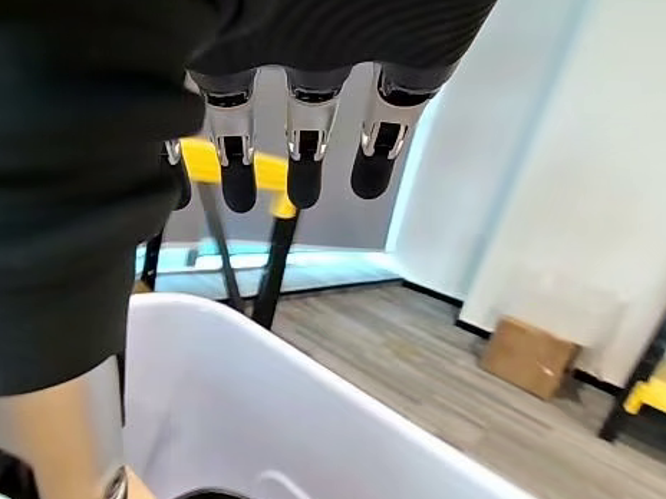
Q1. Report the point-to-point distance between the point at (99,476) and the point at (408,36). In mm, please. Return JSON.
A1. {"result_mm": 92}

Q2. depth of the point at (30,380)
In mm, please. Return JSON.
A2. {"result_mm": 56}

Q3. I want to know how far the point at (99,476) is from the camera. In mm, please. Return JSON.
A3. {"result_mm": 69}

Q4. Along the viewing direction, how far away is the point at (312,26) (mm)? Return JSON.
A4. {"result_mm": 77}

